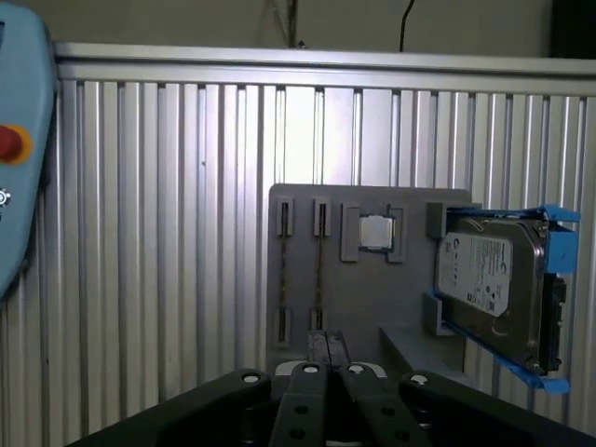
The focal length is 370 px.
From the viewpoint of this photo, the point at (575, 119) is 38.1 centimetres away.
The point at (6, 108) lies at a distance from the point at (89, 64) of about 8.4 centimetres.
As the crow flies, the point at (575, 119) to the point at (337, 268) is 29.5 centimetres.
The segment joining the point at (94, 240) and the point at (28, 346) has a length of 13.0 centimetres.
